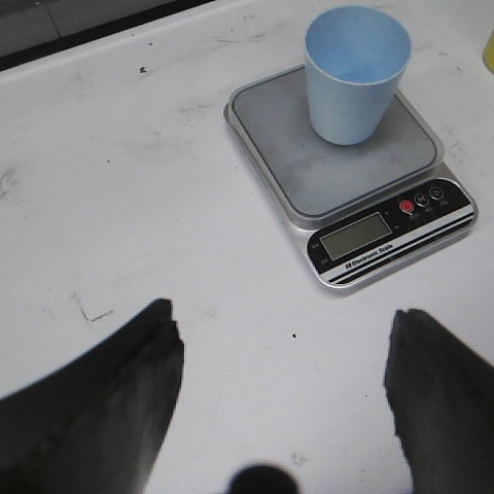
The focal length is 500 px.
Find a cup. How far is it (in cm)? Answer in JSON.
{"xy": [358, 46], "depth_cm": 38.7}
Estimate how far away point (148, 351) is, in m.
0.096
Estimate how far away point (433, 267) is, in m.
0.405
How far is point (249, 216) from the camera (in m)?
0.421
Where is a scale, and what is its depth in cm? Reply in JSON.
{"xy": [369, 206], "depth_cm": 40.5}
